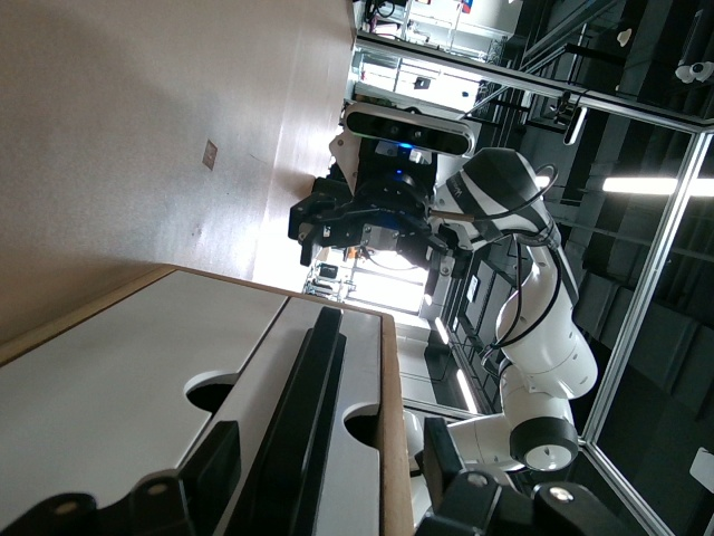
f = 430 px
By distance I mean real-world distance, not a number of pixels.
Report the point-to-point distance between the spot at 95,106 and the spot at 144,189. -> about 3.2in
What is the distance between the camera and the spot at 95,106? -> about 9.5in
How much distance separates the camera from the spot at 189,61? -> about 13.1in
